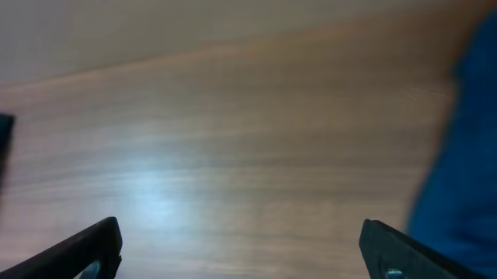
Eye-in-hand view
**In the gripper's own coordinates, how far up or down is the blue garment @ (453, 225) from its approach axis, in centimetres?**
down 13.6 cm

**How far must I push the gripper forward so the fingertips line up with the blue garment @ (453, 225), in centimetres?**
around 14.7 cm

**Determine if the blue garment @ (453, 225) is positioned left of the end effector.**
no

